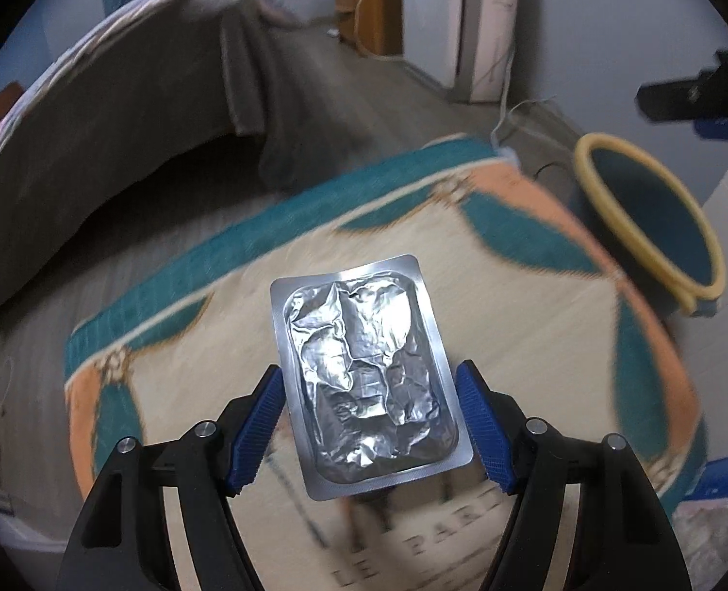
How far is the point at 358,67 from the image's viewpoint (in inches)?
40.08

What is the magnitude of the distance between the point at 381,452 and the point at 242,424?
0.176ft

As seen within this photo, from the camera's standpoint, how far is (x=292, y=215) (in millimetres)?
229

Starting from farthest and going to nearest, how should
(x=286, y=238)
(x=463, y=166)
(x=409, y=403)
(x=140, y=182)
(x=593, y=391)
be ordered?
1. (x=140, y=182)
2. (x=463, y=166)
3. (x=286, y=238)
4. (x=593, y=391)
5. (x=409, y=403)

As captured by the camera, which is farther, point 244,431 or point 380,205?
point 380,205

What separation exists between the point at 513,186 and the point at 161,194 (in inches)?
33.16

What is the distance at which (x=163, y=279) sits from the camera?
21.0 centimetres

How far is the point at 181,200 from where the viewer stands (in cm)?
63.1

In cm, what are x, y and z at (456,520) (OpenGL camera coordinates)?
(5.2, -12.9, -12.9)

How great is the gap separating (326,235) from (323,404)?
0.14 m

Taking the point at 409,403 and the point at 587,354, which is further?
the point at 587,354

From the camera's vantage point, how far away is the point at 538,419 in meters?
0.07

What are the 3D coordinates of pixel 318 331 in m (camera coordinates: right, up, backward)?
(-0.018, -0.014, -0.118)

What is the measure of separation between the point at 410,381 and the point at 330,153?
0.68m

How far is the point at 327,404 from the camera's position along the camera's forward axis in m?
0.11

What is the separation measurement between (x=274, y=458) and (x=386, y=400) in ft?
0.30

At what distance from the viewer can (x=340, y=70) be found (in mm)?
1012

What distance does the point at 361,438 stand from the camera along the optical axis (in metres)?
0.10

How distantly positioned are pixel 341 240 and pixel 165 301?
0.15 m

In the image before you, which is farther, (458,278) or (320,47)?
(320,47)

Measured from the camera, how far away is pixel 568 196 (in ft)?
1.85

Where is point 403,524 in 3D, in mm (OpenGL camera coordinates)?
(21, -130, -132)

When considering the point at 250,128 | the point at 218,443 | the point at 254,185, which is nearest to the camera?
the point at 218,443
